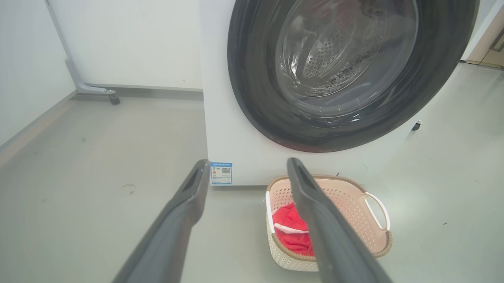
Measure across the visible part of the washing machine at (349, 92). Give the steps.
Real size ~ 52.9 cm
Edges: (203, 92), (436, 92)
Size in pixels = 436 - 203 = 233 px
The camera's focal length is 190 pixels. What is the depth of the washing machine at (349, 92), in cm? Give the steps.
Depth = focal length * real size / size in pixels = 190 * 52.9 / 233 = 43.1 cm
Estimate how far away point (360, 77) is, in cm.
46.9
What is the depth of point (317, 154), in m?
0.61
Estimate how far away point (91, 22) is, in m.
0.88
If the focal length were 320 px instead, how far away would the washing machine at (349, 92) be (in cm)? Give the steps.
Depth = focal length * real size / size in pixels = 320 * 52.9 / 233 = 72.7 cm
